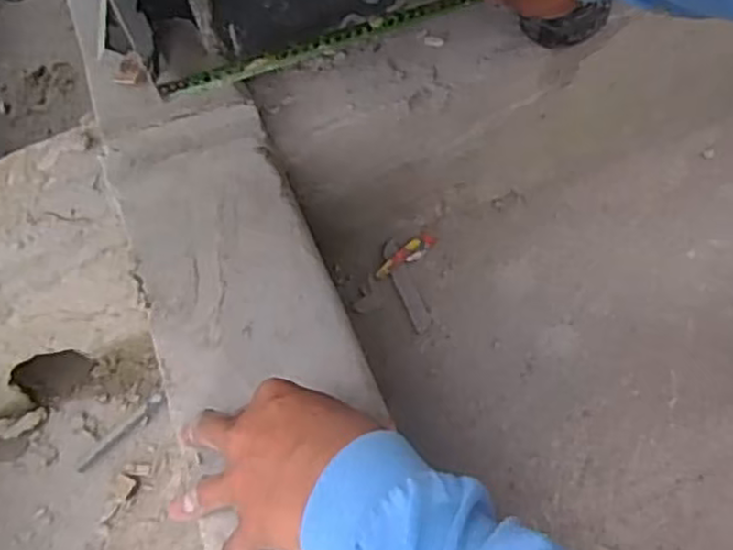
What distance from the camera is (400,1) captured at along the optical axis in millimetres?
717

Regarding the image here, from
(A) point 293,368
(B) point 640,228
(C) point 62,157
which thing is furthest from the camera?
(B) point 640,228

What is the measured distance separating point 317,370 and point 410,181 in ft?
1.125

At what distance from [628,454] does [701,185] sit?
0.343 meters

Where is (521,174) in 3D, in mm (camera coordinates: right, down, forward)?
(180, -117, 821)

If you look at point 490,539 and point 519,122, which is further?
point 519,122

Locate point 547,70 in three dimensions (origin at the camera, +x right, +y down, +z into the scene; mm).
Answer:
(177, -200, 688)

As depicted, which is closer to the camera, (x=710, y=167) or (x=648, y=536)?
(x=648, y=536)

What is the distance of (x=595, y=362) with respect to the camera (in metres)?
0.689

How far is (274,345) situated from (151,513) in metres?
0.319

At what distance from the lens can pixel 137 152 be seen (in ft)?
2.094

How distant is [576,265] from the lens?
0.757 m

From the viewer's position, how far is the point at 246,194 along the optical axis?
0.579 metres

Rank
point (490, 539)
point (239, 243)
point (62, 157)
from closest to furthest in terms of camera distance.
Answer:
point (490, 539)
point (239, 243)
point (62, 157)

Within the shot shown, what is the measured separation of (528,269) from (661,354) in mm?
166

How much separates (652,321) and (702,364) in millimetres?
65

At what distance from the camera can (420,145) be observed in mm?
704

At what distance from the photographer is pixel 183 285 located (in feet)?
1.753

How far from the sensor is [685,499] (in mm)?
603

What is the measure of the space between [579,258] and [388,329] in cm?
22.1

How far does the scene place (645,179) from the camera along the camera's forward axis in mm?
808

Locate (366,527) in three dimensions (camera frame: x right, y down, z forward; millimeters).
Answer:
(0, 90, 259)
